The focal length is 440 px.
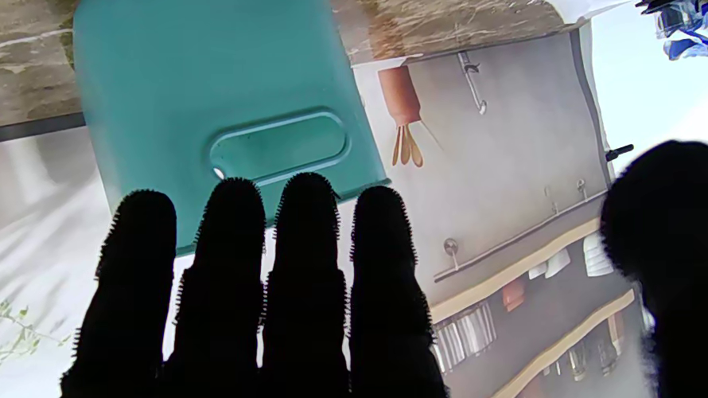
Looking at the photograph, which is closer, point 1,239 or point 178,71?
point 178,71

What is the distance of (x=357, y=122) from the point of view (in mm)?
259

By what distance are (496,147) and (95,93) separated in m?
0.810

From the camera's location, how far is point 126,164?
210mm

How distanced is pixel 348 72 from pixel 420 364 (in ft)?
0.684

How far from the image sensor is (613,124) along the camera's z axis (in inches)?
45.28

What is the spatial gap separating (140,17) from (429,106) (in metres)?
0.672

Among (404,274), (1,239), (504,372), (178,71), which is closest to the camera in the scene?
(404,274)

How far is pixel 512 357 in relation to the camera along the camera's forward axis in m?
0.882

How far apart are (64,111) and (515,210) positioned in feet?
2.651

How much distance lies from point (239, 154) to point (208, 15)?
0.240 ft

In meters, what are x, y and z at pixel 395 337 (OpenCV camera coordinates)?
(0.009, 0.030, 0.095)

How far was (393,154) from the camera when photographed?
0.770 metres

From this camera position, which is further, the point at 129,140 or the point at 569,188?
the point at 569,188

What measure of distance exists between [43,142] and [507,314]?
0.830 metres

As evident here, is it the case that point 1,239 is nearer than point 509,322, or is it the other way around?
point 1,239

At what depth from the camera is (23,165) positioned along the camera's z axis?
1.506 ft

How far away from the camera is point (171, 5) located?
0.208m

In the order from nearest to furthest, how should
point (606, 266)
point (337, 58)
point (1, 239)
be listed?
point (337, 58)
point (1, 239)
point (606, 266)

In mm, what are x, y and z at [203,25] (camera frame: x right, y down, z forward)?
(-76, -87, 214)

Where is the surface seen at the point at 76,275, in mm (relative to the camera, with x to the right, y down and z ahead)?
(-338, 92, 489)

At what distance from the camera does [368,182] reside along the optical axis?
0.253 m

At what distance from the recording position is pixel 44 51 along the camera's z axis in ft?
0.887
